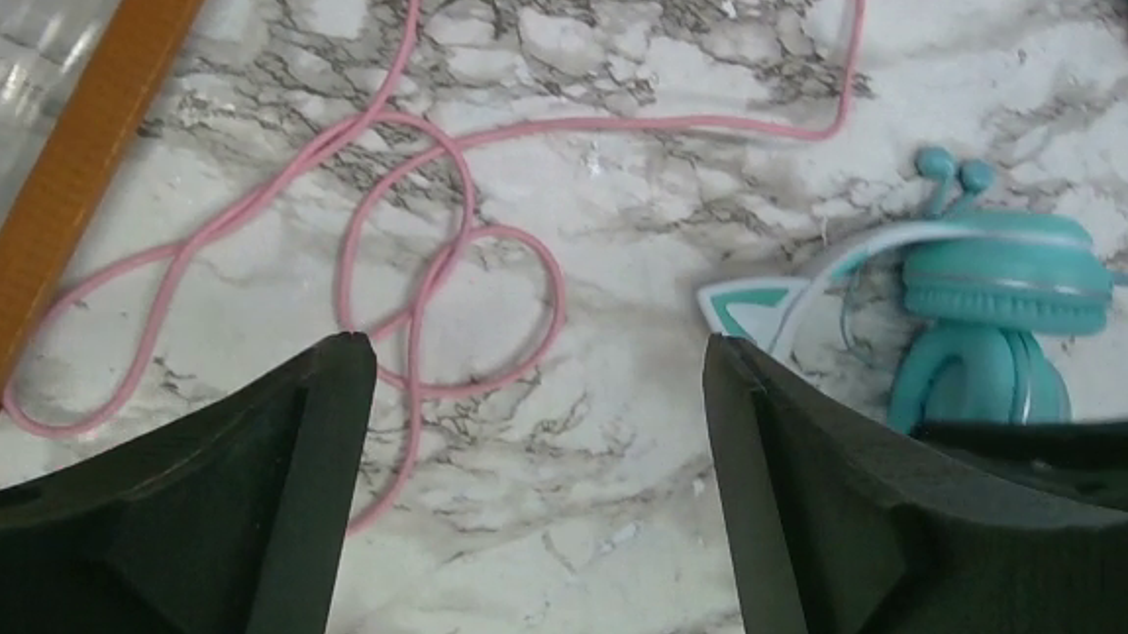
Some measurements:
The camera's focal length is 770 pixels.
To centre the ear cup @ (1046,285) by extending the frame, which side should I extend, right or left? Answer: right
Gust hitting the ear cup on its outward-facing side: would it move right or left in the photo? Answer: left
